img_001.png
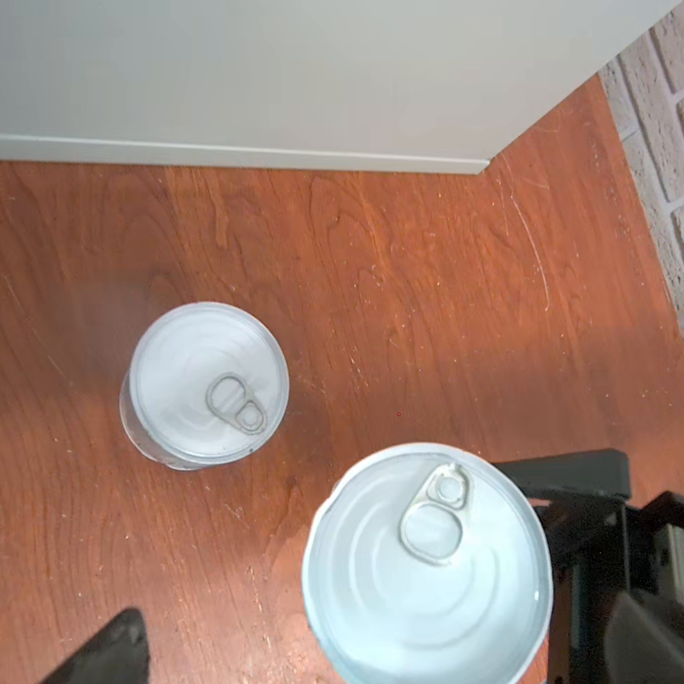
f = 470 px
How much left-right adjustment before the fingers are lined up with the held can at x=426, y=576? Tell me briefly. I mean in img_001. About 15 mm to the right, I think.
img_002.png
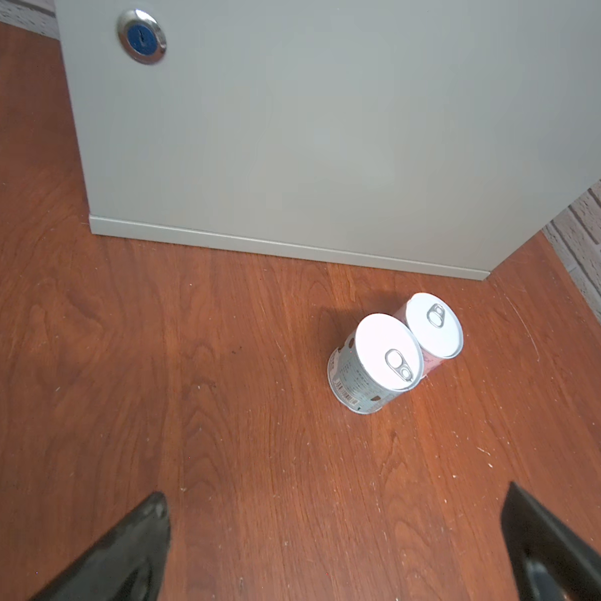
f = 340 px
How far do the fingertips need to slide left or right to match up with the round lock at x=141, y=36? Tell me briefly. 115 mm to the left or so.
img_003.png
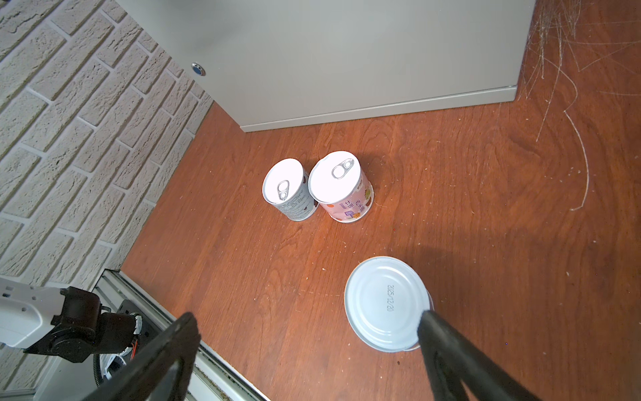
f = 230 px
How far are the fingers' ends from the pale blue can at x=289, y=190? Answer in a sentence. I'd put it at 246 mm.
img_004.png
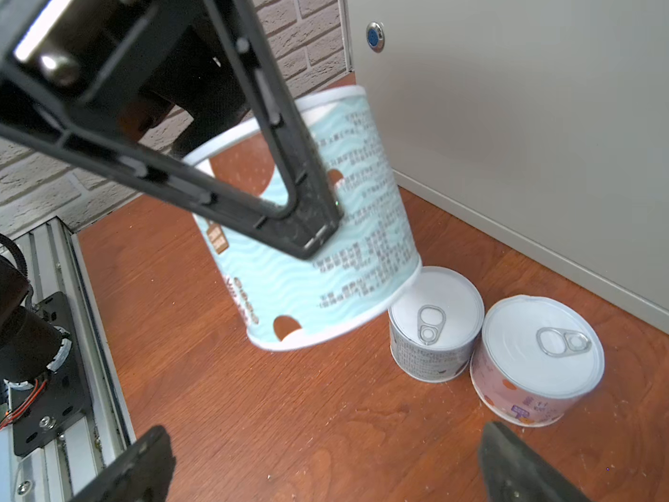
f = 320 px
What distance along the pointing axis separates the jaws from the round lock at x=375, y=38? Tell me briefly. 348 mm more.
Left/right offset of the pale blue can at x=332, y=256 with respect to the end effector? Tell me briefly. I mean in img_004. Just about 3 mm to the right.
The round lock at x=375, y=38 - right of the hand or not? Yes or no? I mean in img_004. Yes
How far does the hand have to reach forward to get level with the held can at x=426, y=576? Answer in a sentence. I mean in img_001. The held can at x=426, y=576 is 39 mm ahead.
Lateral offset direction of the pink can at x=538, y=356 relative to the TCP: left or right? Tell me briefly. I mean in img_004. From what I can see, right.
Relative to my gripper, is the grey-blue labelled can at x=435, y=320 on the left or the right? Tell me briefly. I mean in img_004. From what I can see, right.
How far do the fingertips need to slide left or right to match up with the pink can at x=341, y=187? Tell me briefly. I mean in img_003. 47 mm to the right.
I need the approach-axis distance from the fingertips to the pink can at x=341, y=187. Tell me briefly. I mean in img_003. 198 mm from the fingertips.
